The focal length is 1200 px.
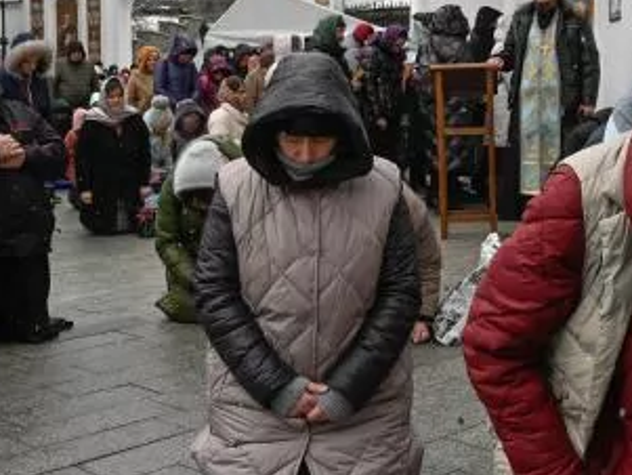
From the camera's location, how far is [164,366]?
630 cm

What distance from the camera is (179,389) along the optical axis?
5833mm

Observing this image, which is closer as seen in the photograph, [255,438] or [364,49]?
[255,438]

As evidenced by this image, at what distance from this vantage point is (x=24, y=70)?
9.38m

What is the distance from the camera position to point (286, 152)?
12.2ft

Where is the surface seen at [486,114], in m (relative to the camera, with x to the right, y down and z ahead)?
(1.40, -1.01, 9.71)

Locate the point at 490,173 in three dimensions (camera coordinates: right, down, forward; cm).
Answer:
(140, -51, 950)

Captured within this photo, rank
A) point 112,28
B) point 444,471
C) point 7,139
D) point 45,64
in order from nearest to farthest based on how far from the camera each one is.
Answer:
point 444,471
point 7,139
point 45,64
point 112,28

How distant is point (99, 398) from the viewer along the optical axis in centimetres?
572

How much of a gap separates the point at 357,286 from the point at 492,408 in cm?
150

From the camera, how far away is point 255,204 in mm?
3768

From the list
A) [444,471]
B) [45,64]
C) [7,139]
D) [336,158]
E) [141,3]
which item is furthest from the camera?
[141,3]

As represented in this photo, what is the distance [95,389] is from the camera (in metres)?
5.87

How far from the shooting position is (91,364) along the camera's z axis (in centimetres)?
640

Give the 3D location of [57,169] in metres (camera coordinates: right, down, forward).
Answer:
(-1.46, -0.39, 6.85)

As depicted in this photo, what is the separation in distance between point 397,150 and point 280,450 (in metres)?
8.30

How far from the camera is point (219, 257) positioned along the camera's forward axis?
3.76 m

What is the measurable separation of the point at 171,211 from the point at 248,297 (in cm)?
286

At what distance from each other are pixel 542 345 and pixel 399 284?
1.55m

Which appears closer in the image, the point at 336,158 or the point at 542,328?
the point at 542,328

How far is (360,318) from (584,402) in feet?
5.27

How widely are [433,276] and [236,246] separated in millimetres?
2110

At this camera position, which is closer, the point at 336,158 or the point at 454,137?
the point at 336,158
